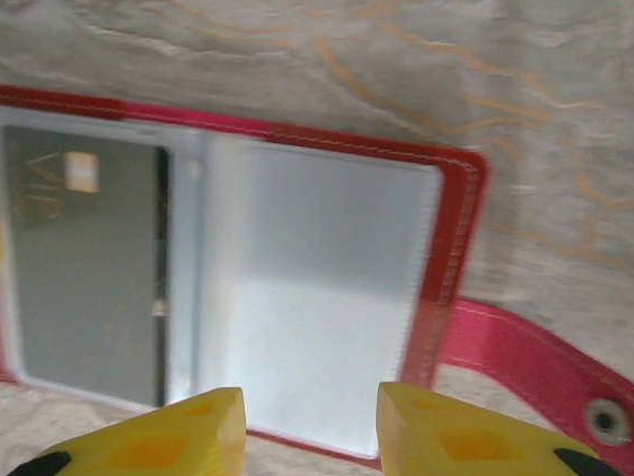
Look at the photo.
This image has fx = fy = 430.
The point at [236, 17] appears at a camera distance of 11.2cm.
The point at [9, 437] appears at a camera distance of 17.2cm.
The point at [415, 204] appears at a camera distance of 11.9cm.
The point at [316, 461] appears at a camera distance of 15.0cm.
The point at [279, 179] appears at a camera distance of 12.2cm.
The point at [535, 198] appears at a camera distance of 11.4cm.
